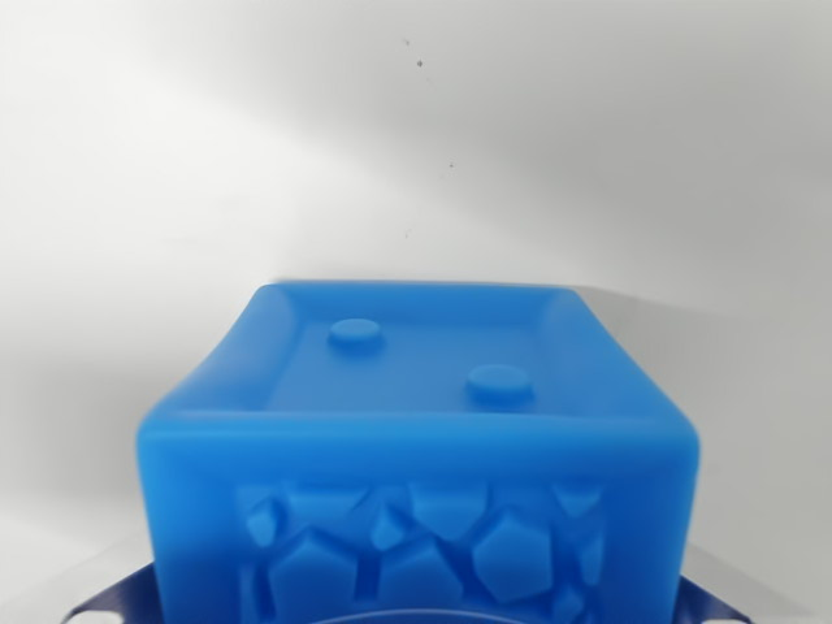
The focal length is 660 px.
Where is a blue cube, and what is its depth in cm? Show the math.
Pixel: (416, 455)
Endpoints: (139, 453), (697, 453)
Span in pixels = 697 − 139 = 558 px
Actual span ≈ 5.7 cm
Distance = focal length × actual span ÷ span in pixels = 660 × 5.7 ÷ 558 = 6.7 cm
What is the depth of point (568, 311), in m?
0.103
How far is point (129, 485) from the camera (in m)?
0.124
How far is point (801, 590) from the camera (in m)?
0.130
